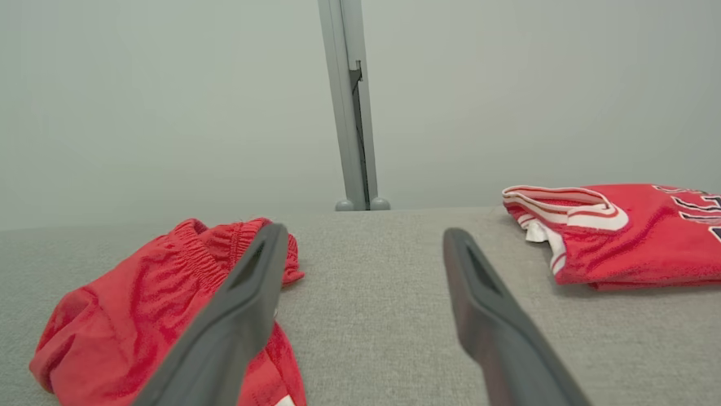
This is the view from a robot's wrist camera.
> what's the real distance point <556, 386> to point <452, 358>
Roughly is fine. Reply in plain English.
Roughly 211 mm.
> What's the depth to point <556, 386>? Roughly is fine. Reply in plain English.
Roughly 64 mm from the viewpoint.
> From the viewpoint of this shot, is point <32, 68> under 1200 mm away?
yes
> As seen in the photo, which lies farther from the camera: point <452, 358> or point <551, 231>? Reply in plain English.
Farther: point <551, 231>
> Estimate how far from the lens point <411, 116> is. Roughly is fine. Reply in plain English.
Depth: 697 mm.
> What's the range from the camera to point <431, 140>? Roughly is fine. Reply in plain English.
Its depth is about 711 mm.
